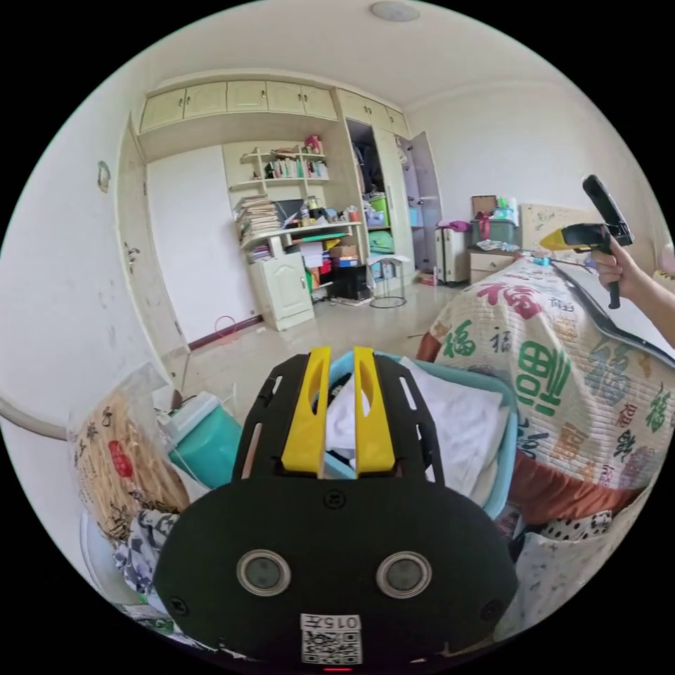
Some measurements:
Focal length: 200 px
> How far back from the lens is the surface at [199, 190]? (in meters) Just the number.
2.522
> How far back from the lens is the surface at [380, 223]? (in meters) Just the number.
4.006
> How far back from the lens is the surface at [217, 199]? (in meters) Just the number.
2.828
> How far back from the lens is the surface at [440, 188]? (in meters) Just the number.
3.694
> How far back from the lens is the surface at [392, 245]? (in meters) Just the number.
4.292
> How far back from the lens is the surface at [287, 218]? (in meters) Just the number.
3.486
